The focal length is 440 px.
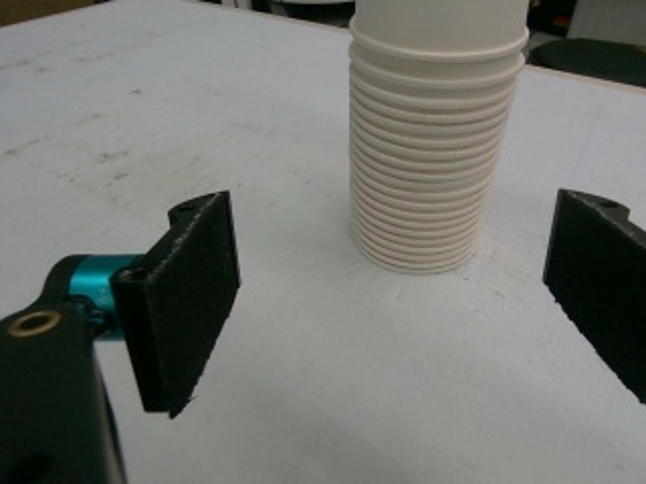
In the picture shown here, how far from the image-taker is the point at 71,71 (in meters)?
0.46

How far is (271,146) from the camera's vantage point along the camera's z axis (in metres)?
0.33

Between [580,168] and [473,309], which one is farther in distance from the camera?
[580,168]

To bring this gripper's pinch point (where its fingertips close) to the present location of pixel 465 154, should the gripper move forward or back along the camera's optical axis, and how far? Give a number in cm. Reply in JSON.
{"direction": "forward", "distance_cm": 6.5}

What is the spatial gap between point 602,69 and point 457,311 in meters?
1.05

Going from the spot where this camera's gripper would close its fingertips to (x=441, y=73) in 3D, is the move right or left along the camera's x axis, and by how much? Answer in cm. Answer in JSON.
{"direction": "right", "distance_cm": 2.5}

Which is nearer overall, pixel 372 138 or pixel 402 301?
pixel 372 138

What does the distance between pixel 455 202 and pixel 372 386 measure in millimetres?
88

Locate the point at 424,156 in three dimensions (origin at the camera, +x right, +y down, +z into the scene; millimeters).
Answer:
(42, -35, 176)

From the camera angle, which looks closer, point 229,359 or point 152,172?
point 229,359

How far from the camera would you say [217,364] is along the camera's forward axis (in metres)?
0.19

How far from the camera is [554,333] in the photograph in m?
0.19

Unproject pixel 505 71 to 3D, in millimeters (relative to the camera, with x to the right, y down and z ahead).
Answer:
(70, -65, 161)

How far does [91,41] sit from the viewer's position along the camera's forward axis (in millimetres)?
526

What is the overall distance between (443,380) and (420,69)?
0.402 feet

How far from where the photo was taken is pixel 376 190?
0.20m

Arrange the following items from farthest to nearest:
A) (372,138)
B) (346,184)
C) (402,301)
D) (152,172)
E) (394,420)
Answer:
(152,172)
(346,184)
(402,301)
(372,138)
(394,420)

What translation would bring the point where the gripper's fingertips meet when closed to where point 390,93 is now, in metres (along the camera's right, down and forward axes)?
(0.009, -0.064, 0.056)

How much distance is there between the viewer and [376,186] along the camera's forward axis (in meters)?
0.20

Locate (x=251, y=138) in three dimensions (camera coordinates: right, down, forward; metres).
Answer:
(-0.054, -0.079, 0.337)

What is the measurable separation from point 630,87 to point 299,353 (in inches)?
15.70

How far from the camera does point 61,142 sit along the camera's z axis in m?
0.34

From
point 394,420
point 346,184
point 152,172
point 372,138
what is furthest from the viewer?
point 152,172

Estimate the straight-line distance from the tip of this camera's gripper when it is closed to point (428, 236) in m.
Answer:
0.10

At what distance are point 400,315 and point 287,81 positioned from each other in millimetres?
293

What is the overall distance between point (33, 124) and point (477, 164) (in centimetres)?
35.8

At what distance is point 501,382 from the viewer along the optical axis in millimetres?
175
